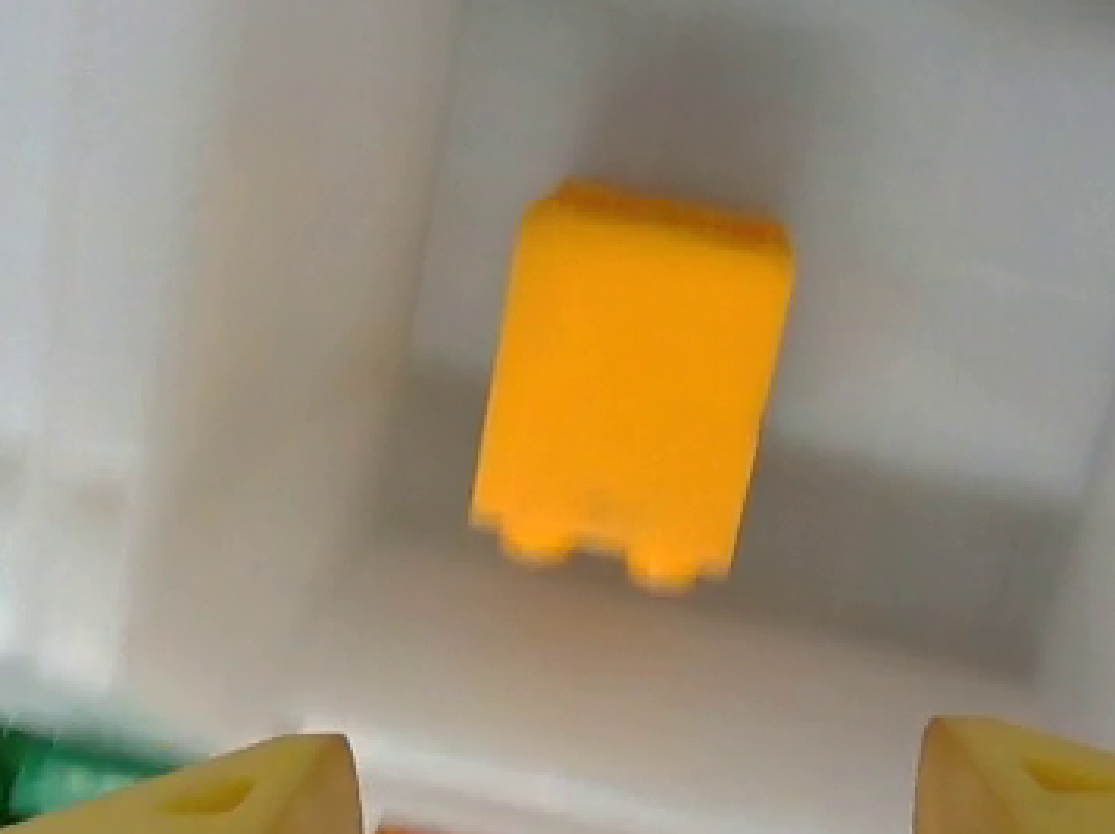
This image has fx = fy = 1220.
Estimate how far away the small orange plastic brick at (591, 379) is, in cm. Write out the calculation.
Real size ≈ 3.1 cm
Opposite edges: (497, 360), (764, 415)
Size in pixels = √((764 − 497)² + (415 − 360)²) = 273 px
Distance from the camera = focal length × real size / size in pixels = 1220 × 3.1 / 273 = 13.9 cm
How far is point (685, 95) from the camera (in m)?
0.164
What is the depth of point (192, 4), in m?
0.093
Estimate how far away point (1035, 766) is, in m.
0.081
